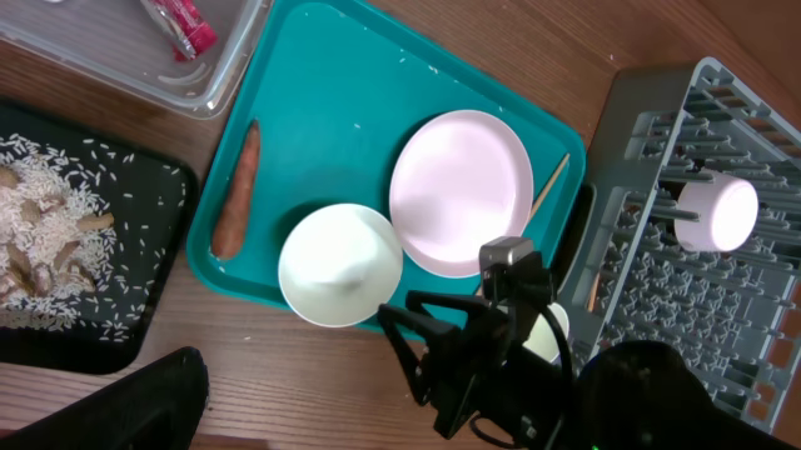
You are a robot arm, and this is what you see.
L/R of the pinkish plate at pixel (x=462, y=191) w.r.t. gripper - Right.
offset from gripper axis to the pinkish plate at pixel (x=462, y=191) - 6.9 cm right, then 9.8 cm down.
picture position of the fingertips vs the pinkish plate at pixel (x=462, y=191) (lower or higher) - Lower.
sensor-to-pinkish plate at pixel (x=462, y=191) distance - 46.7 cm.
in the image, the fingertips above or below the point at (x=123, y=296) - Below.
